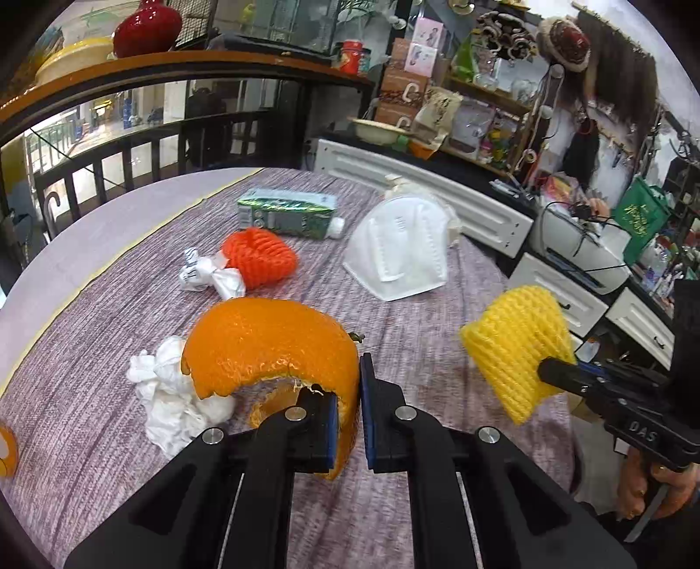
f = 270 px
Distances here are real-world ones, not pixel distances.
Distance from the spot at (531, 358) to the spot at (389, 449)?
131mm or so.
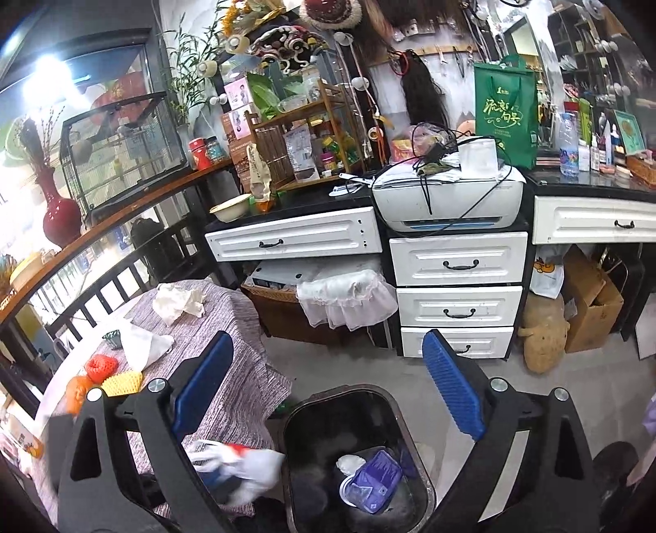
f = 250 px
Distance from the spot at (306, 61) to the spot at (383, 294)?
969mm or so.
